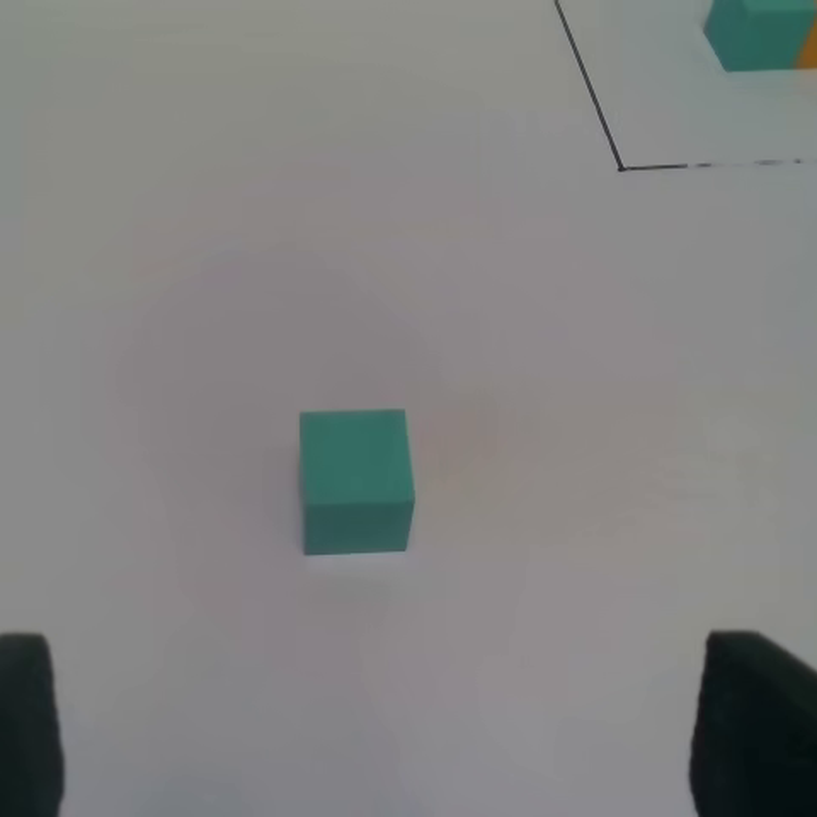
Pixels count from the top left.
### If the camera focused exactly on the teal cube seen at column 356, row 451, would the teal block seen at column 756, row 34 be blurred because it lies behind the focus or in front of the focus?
behind the focus

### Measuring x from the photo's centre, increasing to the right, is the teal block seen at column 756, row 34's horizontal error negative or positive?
positive

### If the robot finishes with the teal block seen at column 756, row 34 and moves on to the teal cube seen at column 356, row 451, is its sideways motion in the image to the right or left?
left

